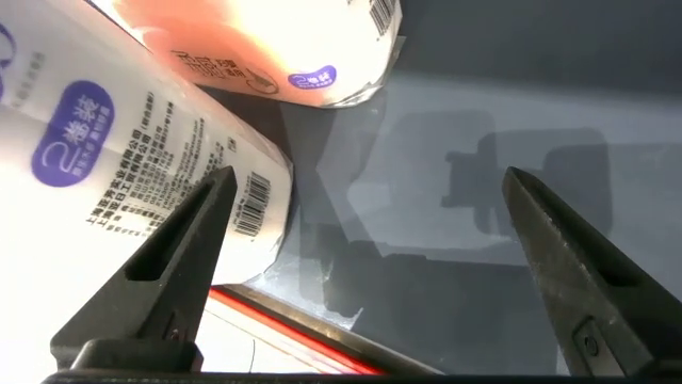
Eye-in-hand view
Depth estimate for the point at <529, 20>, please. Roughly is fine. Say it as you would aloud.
Eighteen centimetres
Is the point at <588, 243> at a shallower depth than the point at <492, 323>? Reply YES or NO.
YES
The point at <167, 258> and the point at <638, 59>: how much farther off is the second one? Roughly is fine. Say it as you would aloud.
Six centimetres
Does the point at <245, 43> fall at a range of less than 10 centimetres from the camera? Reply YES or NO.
NO
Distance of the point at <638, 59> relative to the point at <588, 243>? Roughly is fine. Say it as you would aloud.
Twelve centimetres
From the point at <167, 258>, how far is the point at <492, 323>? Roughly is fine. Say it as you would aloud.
Twelve centimetres
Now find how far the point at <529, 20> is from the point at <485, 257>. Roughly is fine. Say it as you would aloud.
Twelve centimetres
